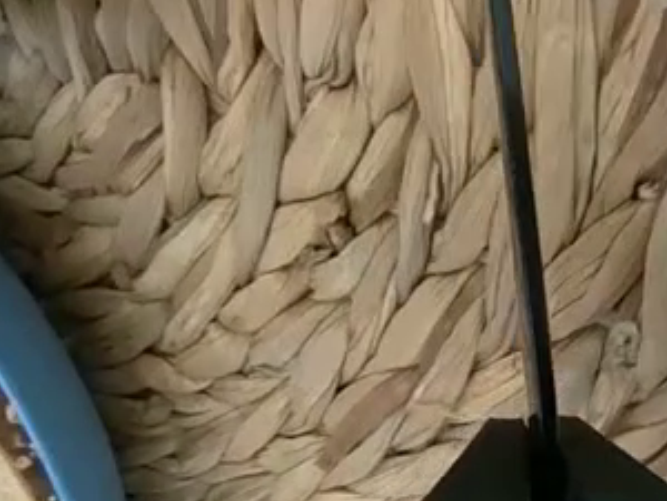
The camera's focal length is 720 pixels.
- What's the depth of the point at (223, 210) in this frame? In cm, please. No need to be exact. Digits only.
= 16
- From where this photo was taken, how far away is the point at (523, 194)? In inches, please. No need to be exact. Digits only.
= 5
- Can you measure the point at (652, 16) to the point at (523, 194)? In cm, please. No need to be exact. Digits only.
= 3
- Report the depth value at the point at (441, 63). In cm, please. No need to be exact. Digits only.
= 12
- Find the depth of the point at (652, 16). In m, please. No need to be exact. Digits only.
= 0.10
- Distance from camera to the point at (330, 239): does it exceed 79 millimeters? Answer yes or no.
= Yes.
